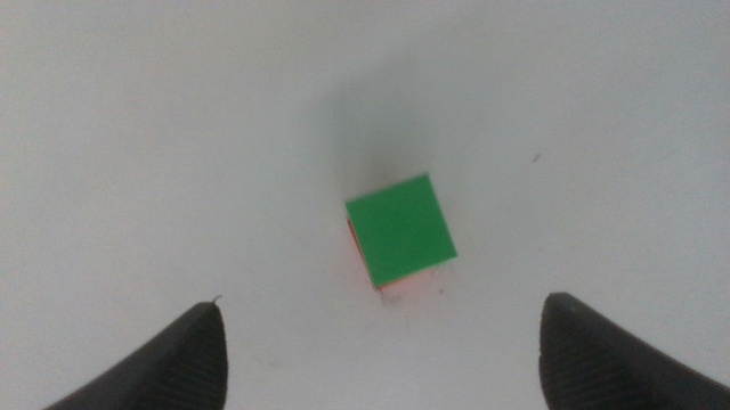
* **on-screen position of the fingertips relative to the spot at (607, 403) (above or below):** Above
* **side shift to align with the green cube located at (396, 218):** Right: 1.3 cm
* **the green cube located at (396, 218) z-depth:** 28.0 cm
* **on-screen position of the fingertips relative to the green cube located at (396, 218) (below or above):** Below
